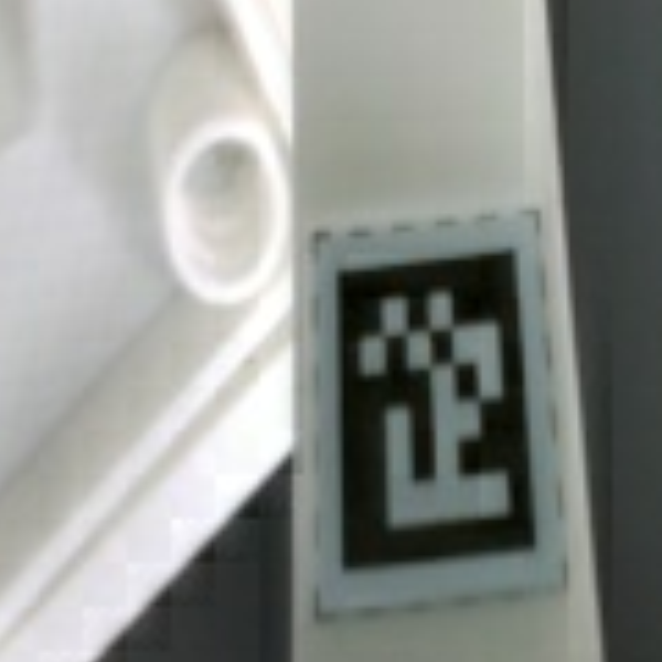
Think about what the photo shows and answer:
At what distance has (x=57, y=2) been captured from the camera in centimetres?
23.0

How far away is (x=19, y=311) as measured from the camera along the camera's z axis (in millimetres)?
257

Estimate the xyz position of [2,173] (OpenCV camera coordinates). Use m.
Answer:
(-0.087, -0.023, 0.242)

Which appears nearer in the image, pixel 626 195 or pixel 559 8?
pixel 559 8

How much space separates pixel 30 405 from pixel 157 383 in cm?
4.0

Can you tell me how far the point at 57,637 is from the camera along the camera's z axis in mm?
267

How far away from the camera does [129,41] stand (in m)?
0.238

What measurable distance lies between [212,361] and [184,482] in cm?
2.3

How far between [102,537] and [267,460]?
4.9 centimetres

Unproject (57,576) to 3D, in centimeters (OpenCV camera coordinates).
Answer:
(-7.9, 4.1, 26.0)

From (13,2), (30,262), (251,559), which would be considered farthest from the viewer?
(251,559)

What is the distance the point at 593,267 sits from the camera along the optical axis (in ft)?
1.044

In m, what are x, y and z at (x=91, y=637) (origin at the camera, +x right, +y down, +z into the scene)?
(-0.073, 0.053, 0.270)

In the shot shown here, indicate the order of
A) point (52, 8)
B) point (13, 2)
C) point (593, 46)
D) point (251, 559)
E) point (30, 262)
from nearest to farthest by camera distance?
point (13, 2) < point (52, 8) < point (30, 262) < point (593, 46) < point (251, 559)

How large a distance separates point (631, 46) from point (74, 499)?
0.195 m

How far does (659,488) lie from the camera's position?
1.226ft

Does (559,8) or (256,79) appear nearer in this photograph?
(256,79)

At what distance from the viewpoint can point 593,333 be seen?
1.083ft

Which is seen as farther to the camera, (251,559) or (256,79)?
(251,559)

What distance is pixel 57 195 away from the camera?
248 millimetres

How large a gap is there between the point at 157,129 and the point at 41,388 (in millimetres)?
62

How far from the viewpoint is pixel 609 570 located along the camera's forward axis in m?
0.385
